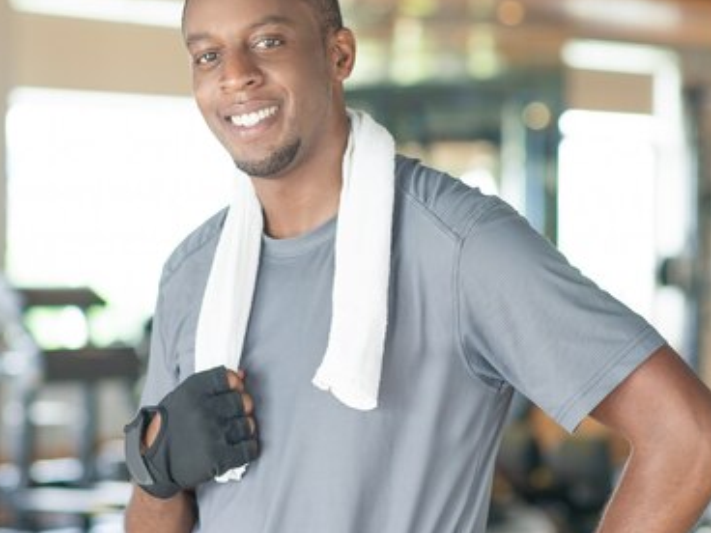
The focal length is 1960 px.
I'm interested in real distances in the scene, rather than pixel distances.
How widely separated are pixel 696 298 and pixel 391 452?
5.51 metres

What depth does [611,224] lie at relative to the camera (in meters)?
8.28

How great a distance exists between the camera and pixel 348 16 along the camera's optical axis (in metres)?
8.86

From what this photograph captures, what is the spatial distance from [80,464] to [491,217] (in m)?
7.32

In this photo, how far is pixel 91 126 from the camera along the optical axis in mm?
9052

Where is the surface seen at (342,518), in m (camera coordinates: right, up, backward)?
(-0.01, -0.23, -1.82)

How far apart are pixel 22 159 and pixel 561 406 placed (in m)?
7.11

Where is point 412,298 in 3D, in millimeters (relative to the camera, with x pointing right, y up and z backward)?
(55, -31, -1887)

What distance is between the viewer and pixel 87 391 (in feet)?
28.9

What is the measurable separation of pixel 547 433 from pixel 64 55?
3.00 meters

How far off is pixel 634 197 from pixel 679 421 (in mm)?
6382

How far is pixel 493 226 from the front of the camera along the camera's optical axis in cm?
183

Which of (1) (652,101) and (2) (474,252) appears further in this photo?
(1) (652,101)

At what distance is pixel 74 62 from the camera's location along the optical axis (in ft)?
29.1

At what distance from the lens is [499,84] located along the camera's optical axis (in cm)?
938

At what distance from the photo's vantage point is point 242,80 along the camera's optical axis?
6.14 ft

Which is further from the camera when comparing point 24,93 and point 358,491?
point 24,93

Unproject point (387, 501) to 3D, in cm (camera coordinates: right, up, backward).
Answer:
(3, -22, -184)

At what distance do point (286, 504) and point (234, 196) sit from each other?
1.11ft

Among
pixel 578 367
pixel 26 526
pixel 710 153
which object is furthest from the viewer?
pixel 26 526

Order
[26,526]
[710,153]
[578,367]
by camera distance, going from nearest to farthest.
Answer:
1. [578,367]
2. [710,153]
3. [26,526]

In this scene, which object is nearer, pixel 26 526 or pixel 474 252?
pixel 474 252

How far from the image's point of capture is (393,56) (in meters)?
8.96
